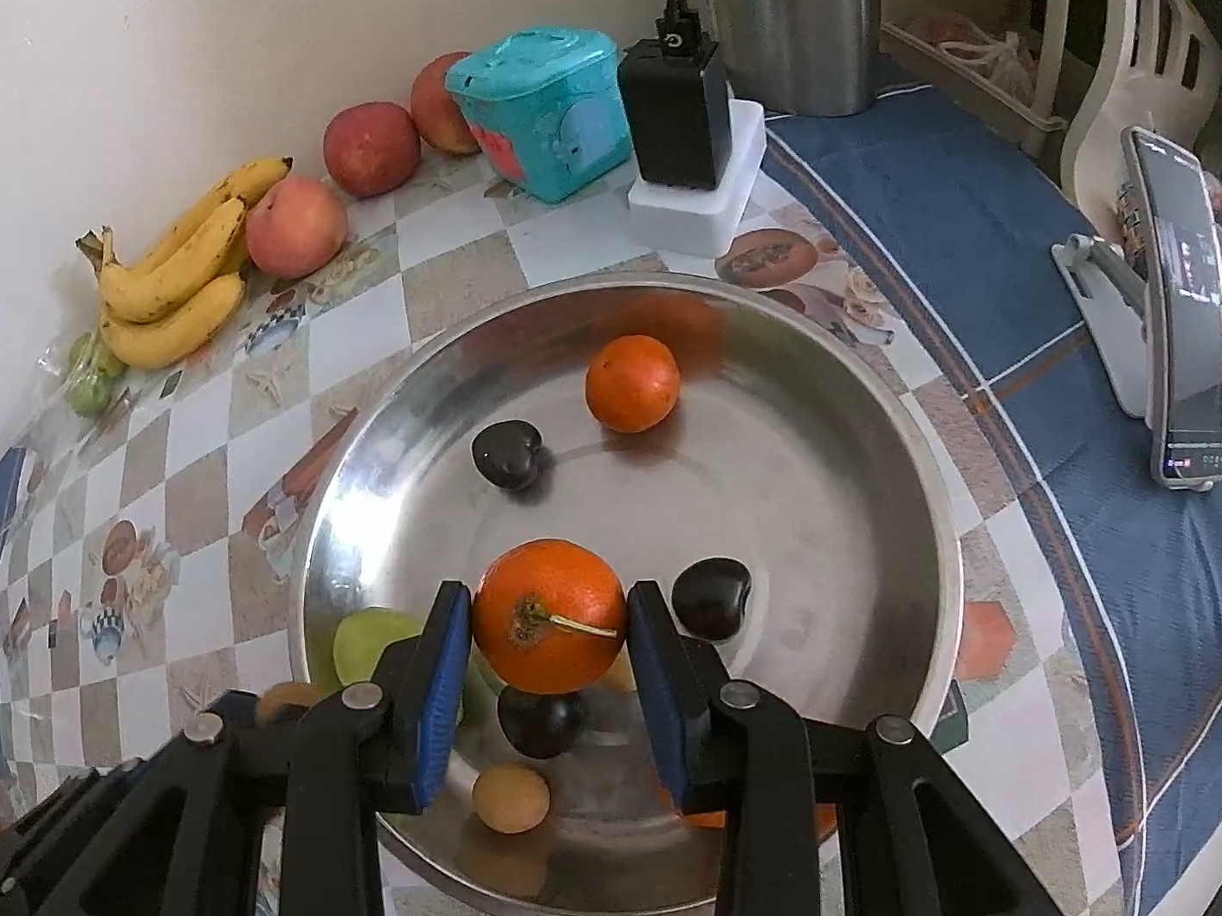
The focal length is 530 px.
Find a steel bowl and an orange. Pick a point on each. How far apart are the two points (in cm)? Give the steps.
Steel bowl: at (788, 464), depth ≈ 18.0 cm
Orange: at (634, 375), depth ≈ 18.3 cm
Difference across the image ≈ 6.6 cm
Depth difference = 18.3 - 18.0 = 0.3 cm
Distance = √(difference across the image² + depth difference²) = √(6.6² + 0.3²) = 6.6 cm
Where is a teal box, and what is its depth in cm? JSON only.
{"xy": [538, 97], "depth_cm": 21.7}
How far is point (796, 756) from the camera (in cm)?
6.1
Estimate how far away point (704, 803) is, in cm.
6.4
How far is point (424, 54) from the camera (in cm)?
32.5
